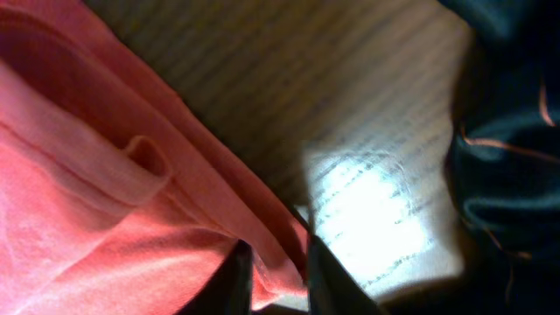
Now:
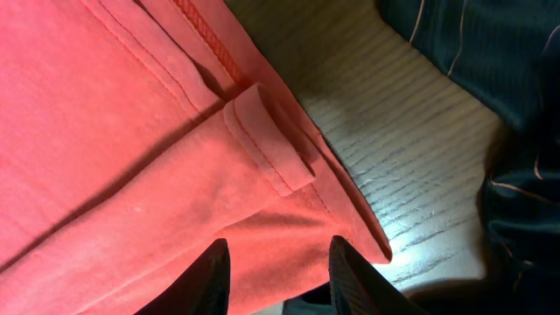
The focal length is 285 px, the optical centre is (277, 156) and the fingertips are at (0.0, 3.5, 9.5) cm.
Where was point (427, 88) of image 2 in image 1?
out of view
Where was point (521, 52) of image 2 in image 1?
out of view
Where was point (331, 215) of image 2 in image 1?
[221, 228]
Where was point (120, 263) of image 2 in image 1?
out of view
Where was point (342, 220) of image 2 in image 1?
[237, 233]
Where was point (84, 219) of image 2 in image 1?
out of view
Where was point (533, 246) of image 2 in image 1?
[531, 230]
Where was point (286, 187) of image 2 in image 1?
[117, 204]
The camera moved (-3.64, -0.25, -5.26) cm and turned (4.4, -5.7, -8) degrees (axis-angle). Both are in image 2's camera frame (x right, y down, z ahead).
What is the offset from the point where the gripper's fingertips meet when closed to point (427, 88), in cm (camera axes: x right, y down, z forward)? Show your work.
In image 1: out of view, so can't triangulate
Estimated depth: about 12.0 cm
Right of the camera = (x - centre x) * depth / focal length = (427 - 277) * 12.0 / 285 = 6.3 cm
Down from the camera = (y - centre y) * depth / focal length = (88 - 156) * 12.0 / 285 = -2.9 cm
From the fingertips = (right, down, depth) - fingertips = (6.3, -2.9, 12.0) - (0.0, 3.5, 9.5) = (6.3, -6.4, 2.5) cm
Is that point where the fingertips would close? no
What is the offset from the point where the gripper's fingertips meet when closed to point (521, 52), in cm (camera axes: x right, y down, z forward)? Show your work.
In image 1: out of view, so can't triangulate
Estimated depth: about 10.5 cm
Right of the camera = (x - centre x) * depth / focal length = (521 - 277) * 10.5 / 285 = 9.0 cm
Down from the camera = (y - centre y) * depth / focal length = (52 - 156) * 10.5 / 285 = -3.8 cm
From the fingertips = (right, down, depth) - fingertips = (9.0, -3.8, 10.5) - (0.0, 3.5, 9.5) = (9.0, -7.3, 1.0) cm
Is that point where the fingertips would close? no
